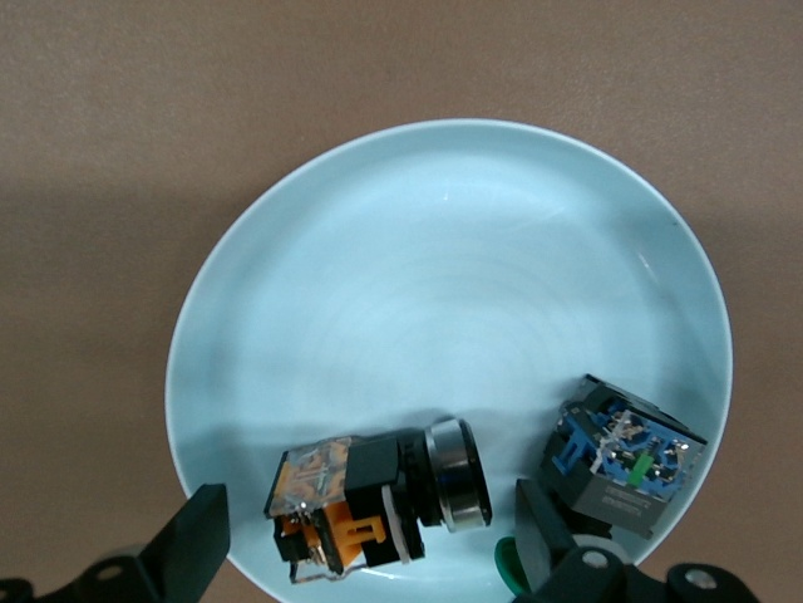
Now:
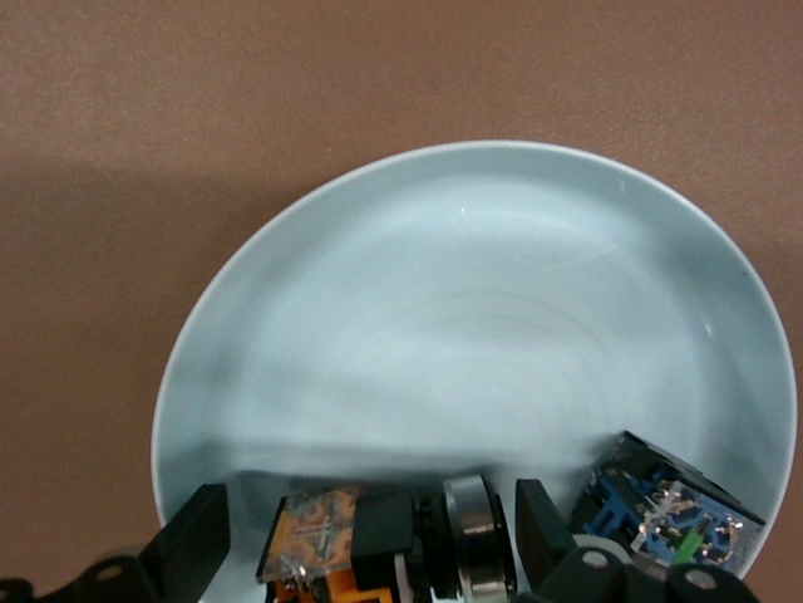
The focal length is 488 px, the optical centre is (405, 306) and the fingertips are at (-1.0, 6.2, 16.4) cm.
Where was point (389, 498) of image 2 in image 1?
[377, 444]
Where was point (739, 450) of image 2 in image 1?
[687, 384]
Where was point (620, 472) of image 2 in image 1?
[582, 410]
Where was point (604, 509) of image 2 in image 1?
[569, 443]
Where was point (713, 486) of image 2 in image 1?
[664, 416]
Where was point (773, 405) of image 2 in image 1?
[713, 342]
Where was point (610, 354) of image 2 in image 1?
[568, 306]
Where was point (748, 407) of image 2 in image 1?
[692, 345]
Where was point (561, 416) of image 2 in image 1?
[528, 364]
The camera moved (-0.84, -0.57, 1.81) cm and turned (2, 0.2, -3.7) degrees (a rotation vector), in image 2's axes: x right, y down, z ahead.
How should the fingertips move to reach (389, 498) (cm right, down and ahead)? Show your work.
In image 1: (377, 444)
Lens distortion: small
Corrected for the turn = (377, 444) rotated by (-2, -0.2, 3.7) degrees = (365, 460)
Shift in y = 460 - 498 = -38 px
Pixels from centre = 460 - 306 = 154 px
Depth = (focal length * move down - pixels from centre * move ahead) / shift = (488 * (-0.57) - 154 * 1.81) / (-38) = (-278.16 - 278.74) / (-38) = -556.9 / (-38) = 14.7 cm
Right of the camera = (x - centre x) * depth / focal length = (389 - 405) * 14.7 / 488 = -0.5 cm
Down from the camera = (y - centre y) * depth / focal length = (498 - 306) * 14.7 / 488 = 5.8 cm
Offset = (right, down, depth) - fingertips = (-0.5, 5.8, 14.7) - (-1.0, 6.2, 16.4) = (0.5, -0.4, -1.7) cm
Between the fingers? yes
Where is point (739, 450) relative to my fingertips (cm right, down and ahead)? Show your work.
In image 1: (687, 384)
Lens distortion: small
Corrected for the turn = (687, 384) rotated by (-2, -0.2, 3.7) degrees = (680, 420)
Shift in x = 680 - 739 = -59 px
Pixels from centre = 680 - 405 = 275 px
Depth = (focal length * move right - pixels from centre * move ahead) / shift = (488 * (-0.84) - 275 * 1.81) / (-59) = (-409.92 - 497.75) / (-59) = -907.67 / (-59) = 15.4 cm
Right of the camera ~ 10.7 cm
Down from the camera ~ 4.6 cm
Offset = (right, down, depth) - fingertips = (10.7, 4.6, 15.4) - (-1.0, 6.2, 16.4) = (11.7, -1.6, -1.0) cm
Between the fingers? no
